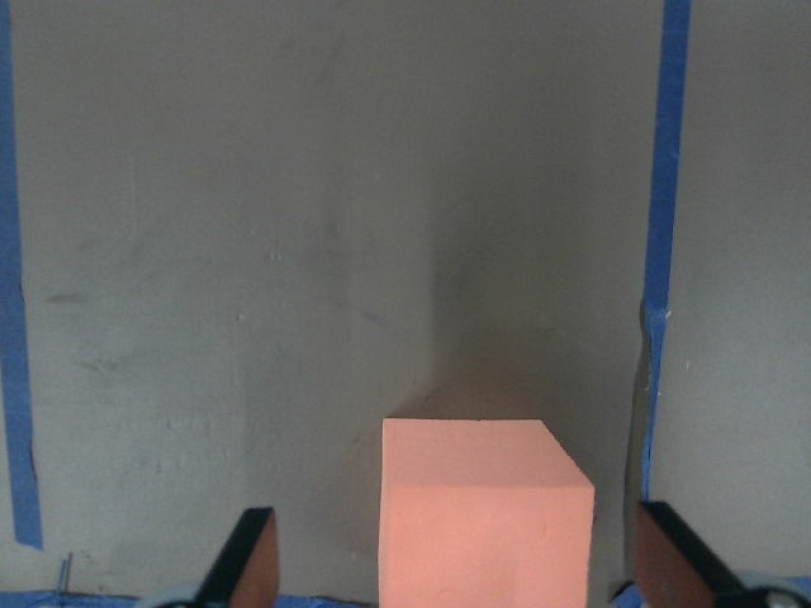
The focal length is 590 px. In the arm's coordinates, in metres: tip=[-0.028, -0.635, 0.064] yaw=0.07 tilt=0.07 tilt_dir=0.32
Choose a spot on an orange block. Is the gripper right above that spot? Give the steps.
Orange block: at (488, 506)
Where the gripper would land: (448, 507)
Gap right in the image ≈ 0.011 m
Gap up in the image ≈ 0.000 m
Image right, in the arm's axes = (cos(yaw), sin(yaw)) = (cos(0.07), sin(0.07)) = (0.998, 0.070)
Image up, in the arm's axes = (-sin(yaw), cos(yaw)) = (-0.070, 0.998)
Move = gap right × image right + gap up × image up = 0.011 × (0.998, 0.070) + 0.000 × (-0.070, 0.998) = (0.011, 0.001) m
Goal = tip + move = (-0.028, -0.635) + (0.011, 0.001) = (-0.017, -0.634) m
Length of the move = √(0.011² + 0.001²) = 0.011 m
Lined up (within 0.02 m)? 0.011 < 0.02, so yes
